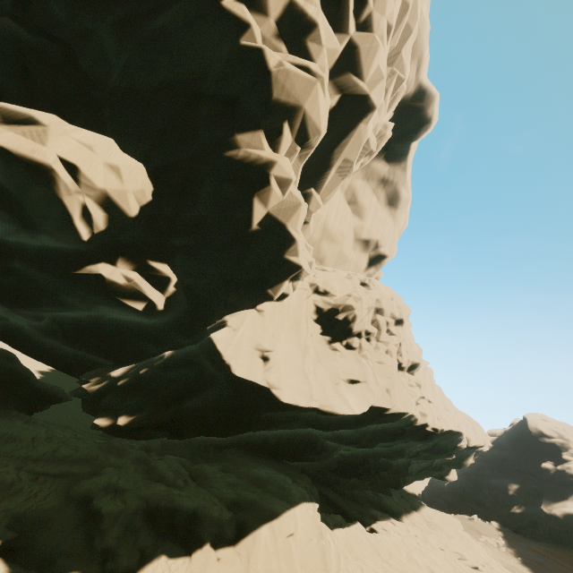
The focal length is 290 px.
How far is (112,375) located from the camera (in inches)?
447

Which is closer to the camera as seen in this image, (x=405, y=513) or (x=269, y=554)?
(x=269, y=554)

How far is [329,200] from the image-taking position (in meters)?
21.8

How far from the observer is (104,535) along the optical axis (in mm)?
8359

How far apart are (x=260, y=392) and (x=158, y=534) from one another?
571 cm

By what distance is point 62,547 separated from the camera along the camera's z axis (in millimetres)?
7887

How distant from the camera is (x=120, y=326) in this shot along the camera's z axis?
1334 cm

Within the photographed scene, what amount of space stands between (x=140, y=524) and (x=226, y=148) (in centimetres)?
1378

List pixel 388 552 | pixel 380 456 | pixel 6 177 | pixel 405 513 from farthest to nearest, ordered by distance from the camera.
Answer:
pixel 405 513
pixel 380 456
pixel 388 552
pixel 6 177

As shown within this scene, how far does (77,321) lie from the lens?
12.9m

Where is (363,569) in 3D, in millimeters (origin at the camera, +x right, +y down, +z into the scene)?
(3360, 12294, 12430)

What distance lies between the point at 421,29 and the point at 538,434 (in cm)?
6924

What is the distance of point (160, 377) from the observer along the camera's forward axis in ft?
34.0

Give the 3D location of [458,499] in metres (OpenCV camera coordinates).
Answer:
(32.24, 39.78, 53.59)

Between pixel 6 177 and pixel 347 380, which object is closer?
pixel 6 177

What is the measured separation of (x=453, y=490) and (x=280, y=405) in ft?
219

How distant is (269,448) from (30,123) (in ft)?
62.2

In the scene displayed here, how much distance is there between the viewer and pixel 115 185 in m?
9.31

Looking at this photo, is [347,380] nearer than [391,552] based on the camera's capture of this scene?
Yes

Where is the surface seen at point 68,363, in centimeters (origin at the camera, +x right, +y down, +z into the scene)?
(-1129, 396, 1484)

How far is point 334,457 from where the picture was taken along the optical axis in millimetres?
21797

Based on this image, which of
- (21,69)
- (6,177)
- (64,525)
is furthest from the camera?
(21,69)

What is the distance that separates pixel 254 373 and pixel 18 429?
10.8 m
